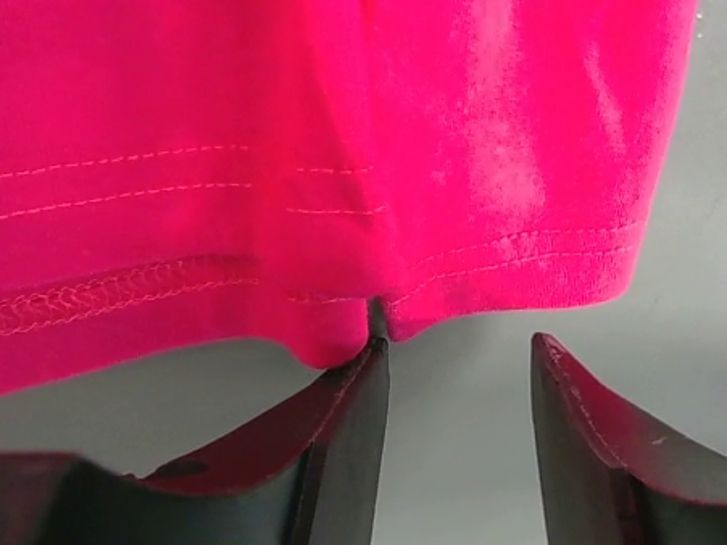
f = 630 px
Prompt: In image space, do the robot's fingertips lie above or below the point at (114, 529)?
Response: above

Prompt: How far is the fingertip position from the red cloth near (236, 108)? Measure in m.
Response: 0.076 m

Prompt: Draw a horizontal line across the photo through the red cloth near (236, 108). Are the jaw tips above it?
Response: no

